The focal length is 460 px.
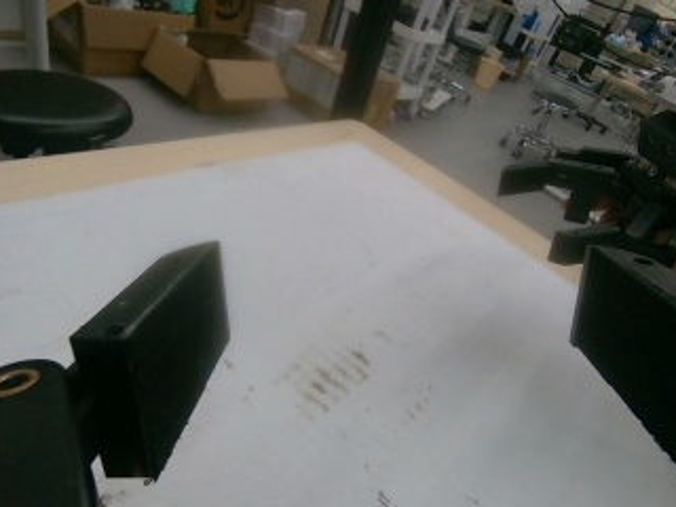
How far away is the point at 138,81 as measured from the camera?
7.103 feet

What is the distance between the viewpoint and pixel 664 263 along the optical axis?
270mm

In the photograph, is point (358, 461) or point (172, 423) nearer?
point (172, 423)

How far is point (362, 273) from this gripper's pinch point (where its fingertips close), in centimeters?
30.9

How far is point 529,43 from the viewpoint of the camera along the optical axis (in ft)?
15.830

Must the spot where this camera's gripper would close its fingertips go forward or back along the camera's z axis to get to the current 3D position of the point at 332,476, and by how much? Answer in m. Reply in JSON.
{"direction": "forward", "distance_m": 0.150}

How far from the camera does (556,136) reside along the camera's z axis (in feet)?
11.680

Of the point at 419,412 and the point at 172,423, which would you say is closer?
the point at 172,423

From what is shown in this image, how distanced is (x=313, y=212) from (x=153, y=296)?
16.03 inches

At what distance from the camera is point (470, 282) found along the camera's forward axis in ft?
1.519

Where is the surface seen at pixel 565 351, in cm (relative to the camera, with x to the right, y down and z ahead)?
(21.3, 9.2, 42.0)

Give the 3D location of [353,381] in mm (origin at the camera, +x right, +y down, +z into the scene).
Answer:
(11, 90, 322)

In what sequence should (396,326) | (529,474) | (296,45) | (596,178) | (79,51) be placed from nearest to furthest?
(529,474), (596,178), (396,326), (79,51), (296,45)

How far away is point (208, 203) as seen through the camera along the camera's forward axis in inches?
17.16

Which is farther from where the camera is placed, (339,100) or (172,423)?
(339,100)

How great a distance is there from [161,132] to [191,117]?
0.711 ft

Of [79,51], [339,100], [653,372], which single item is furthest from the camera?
[79,51]

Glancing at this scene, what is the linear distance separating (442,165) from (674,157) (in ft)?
7.518

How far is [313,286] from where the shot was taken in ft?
1.274

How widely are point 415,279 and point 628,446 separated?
21.9 centimetres

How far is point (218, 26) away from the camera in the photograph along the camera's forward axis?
7.631 feet

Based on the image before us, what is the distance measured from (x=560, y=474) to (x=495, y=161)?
8.951ft

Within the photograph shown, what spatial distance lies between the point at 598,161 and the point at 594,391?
19.8 centimetres

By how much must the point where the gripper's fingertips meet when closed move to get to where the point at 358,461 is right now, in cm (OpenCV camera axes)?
(-0.2, 11.8, 16.2)

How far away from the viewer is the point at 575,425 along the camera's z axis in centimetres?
34.8

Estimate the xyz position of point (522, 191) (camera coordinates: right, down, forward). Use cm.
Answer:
(14.4, -4.8, 35.1)

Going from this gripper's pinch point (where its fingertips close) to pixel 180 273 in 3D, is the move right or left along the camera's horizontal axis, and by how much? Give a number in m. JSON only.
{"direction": "left", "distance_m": 0.042}
